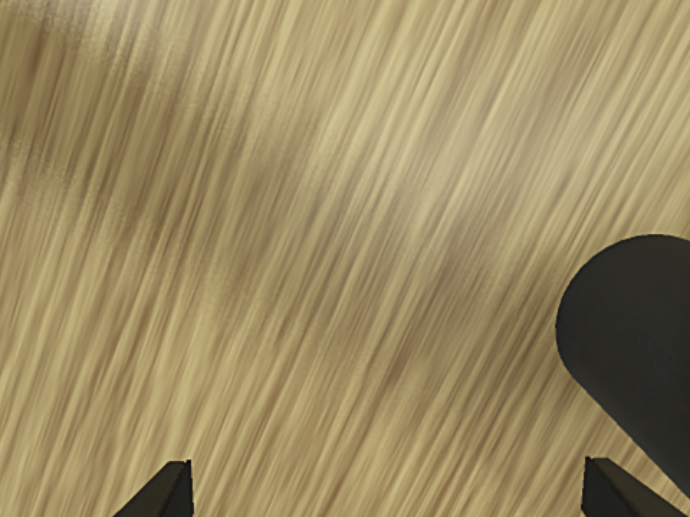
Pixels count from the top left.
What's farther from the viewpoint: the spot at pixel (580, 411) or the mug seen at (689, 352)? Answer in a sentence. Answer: When the spot at pixel (580, 411) and the mug seen at (689, 352) are compared by camera distance, the farther is the spot at pixel (580, 411).
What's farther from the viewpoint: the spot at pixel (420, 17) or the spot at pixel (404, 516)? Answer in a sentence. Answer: When the spot at pixel (420, 17) and the spot at pixel (404, 516) are compared by camera distance, the farther is the spot at pixel (404, 516).
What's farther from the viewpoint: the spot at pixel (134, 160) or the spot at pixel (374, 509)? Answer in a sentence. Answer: When the spot at pixel (134, 160) and the spot at pixel (374, 509) are compared by camera distance, the farther is the spot at pixel (374, 509).
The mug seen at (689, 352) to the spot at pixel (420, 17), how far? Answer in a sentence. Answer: distance from the mug seen at (689, 352) to the spot at pixel (420, 17) is roughly 15.5 centimetres
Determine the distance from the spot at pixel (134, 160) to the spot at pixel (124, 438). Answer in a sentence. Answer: The straight-line distance between the spot at pixel (134, 160) and the spot at pixel (124, 438) is 13.0 centimetres.
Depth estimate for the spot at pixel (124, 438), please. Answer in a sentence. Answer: Measured from the camera, the spot at pixel (124, 438) is 26.6 centimetres away.
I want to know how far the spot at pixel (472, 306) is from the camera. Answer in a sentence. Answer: The camera sees the spot at pixel (472, 306) at a depth of 25.6 centimetres.
